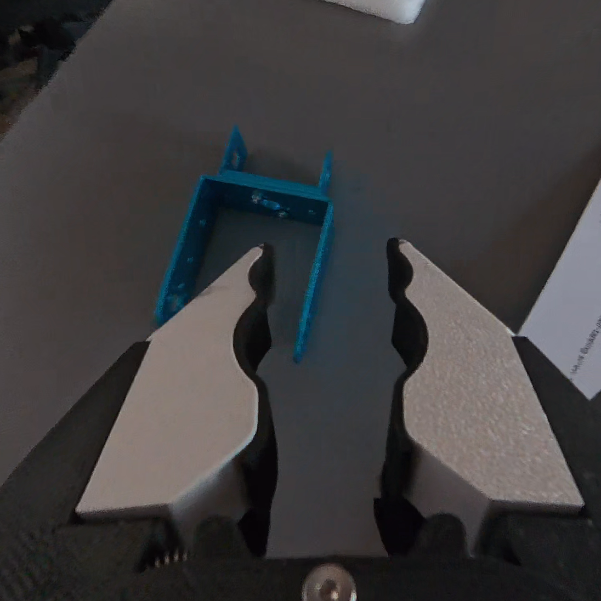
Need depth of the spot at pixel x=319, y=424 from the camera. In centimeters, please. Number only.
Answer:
17.5
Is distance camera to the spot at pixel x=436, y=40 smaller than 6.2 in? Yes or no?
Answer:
no
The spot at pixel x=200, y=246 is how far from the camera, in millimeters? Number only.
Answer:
195
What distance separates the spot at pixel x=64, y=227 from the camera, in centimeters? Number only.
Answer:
21.0
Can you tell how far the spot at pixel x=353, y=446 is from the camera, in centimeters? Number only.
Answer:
17.1
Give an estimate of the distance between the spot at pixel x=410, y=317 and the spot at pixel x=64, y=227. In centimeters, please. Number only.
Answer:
17.5
